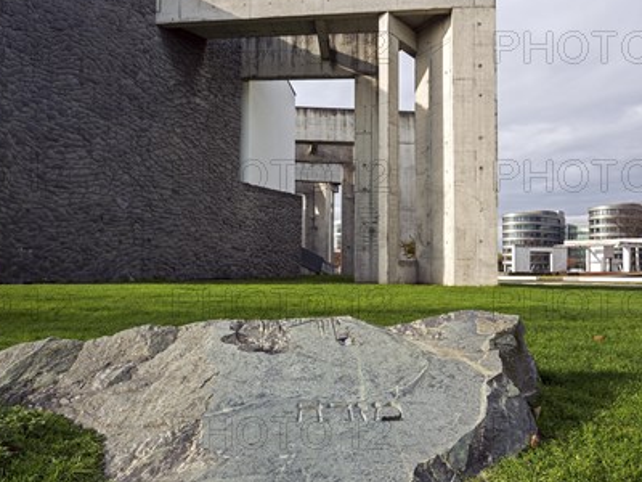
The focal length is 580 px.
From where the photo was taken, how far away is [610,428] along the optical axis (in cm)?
382

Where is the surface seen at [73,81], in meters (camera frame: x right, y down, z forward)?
(-7.53, -4.86, 17.63)

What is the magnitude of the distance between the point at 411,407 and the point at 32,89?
666 inches

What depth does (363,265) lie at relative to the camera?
72.2 feet

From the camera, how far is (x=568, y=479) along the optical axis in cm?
309

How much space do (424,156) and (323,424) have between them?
1751 cm

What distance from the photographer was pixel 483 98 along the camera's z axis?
18.3m

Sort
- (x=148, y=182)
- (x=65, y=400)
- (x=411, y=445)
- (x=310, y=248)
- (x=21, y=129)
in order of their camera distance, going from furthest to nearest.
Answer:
(x=310, y=248) → (x=148, y=182) → (x=21, y=129) → (x=65, y=400) → (x=411, y=445)

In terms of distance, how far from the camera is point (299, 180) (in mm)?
40337

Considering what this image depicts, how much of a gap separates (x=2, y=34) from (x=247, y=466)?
17189 mm

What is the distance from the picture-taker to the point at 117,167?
61.8 ft

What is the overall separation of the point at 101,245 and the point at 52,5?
731cm

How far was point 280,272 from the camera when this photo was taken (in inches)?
1106

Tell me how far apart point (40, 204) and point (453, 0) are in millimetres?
14251

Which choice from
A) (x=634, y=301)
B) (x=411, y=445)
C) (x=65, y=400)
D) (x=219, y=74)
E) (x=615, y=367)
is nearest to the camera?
(x=411, y=445)

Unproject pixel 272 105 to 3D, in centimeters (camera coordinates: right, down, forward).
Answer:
(-247, -687, 2923)

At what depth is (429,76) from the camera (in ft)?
66.5

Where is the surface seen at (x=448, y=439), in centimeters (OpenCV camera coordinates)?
(72, 111, 331)

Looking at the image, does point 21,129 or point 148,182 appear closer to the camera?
point 21,129

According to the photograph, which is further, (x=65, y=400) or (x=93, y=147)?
(x=93, y=147)

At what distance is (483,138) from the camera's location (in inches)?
717

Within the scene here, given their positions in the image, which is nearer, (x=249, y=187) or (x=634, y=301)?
(x=634, y=301)

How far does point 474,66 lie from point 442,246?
19.4 feet
